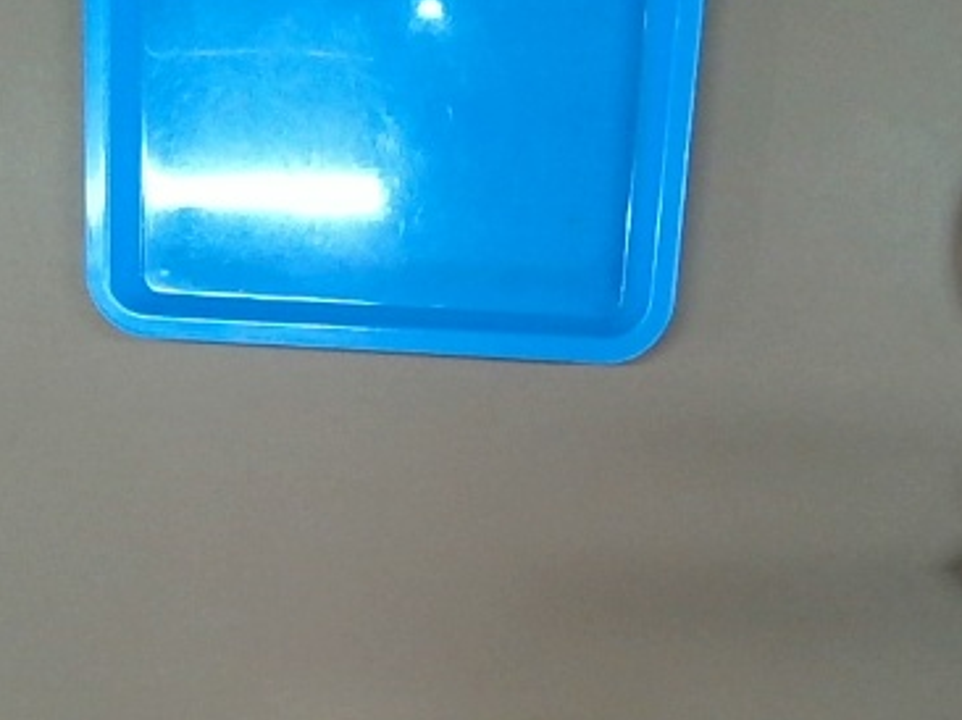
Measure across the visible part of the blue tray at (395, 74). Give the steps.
Physical size ≈ 33.4 cm
Edges: (85, 83), (691, 110)
Size in pixels = √((691 − 85)² + (110 − 83)²) = 607 px
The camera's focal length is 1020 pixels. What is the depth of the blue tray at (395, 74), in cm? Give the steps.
Distance = focal length × physical size ÷ size in pixels = 1020 × 33.4 ÷ 607 = 56.1 cm
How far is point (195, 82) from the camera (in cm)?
58.3
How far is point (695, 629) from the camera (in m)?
0.630
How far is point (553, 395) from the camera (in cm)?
60.7
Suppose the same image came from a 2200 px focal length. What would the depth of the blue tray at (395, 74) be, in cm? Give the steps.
Distance = focal length × physical size ÷ size in pixels = 2200 × 33.4 ÷ 607 = 121.1 cm
